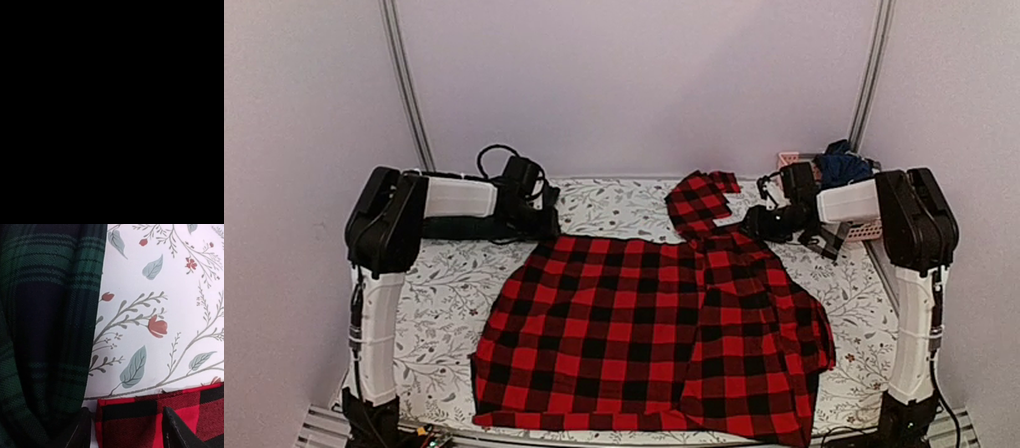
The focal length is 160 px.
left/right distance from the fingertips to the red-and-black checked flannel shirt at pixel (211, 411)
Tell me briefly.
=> Approximately 73 millimetres right.
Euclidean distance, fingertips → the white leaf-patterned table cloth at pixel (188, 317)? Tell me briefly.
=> Looks like 87 millimetres.
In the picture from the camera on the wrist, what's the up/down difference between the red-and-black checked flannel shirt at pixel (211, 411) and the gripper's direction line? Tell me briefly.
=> That's 21 millimetres down, gripper frame.
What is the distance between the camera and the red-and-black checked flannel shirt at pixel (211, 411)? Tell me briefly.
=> 112 millimetres, roughly.
